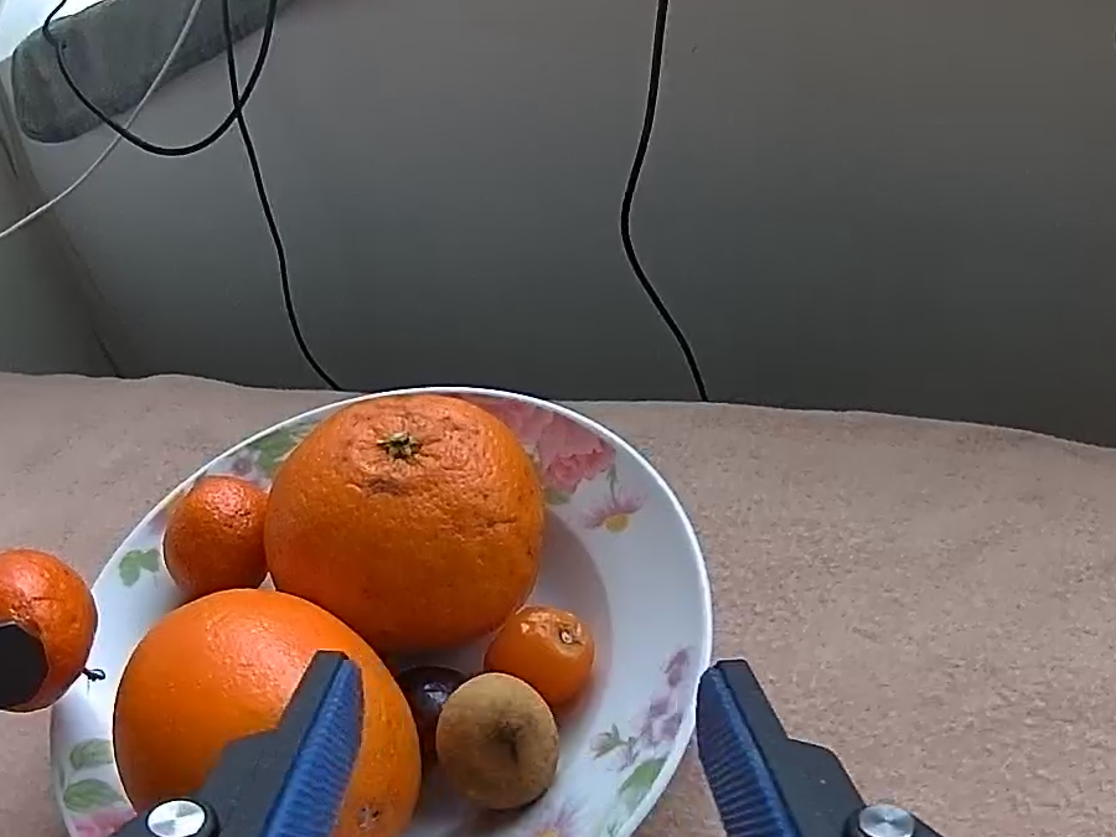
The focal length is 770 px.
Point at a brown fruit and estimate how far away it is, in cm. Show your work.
Position in the image: (494, 728)
Endpoints: (435, 741), (557, 741)
Size in pixels = 557 − 435 = 122 px
Actual size ≈ 2.6 cm
Depth = focal length × actual size / size in pixels = 770 × 2.6 / 122 = 16.4 cm
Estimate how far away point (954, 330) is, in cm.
34.6
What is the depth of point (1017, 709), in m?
0.160
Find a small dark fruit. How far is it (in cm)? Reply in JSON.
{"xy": [425, 683], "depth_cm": 18.0}
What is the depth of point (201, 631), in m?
0.142
